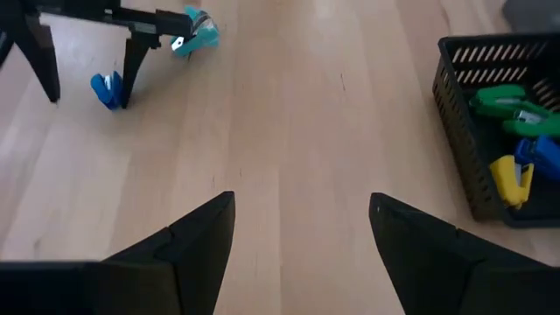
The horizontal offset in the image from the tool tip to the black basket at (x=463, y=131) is 13 cm to the right.
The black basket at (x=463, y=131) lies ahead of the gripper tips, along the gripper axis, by 11 cm.
